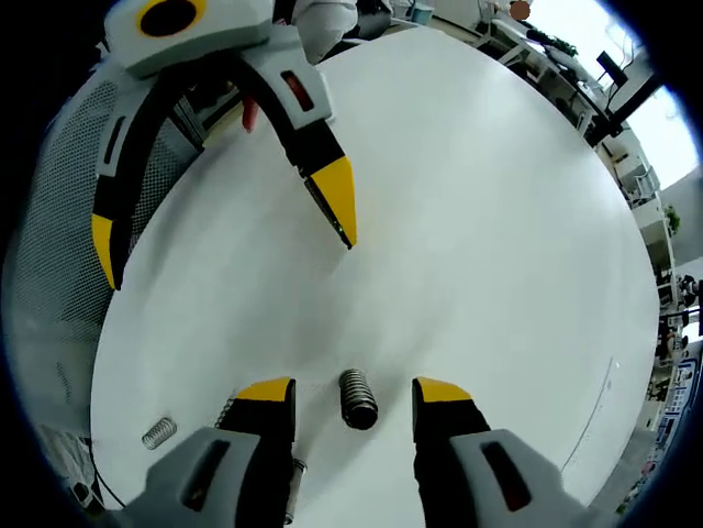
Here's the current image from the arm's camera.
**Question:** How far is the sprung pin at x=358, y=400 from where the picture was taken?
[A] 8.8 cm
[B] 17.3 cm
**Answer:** A

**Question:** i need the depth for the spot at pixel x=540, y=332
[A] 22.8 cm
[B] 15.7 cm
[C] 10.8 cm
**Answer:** B

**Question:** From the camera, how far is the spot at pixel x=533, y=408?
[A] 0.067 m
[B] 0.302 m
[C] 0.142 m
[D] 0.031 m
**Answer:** C

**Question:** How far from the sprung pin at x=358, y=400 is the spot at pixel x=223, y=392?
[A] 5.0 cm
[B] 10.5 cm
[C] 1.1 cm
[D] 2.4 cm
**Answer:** B

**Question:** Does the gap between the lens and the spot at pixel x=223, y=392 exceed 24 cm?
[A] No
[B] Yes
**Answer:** A

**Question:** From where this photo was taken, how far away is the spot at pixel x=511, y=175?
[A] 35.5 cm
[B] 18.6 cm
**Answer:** B

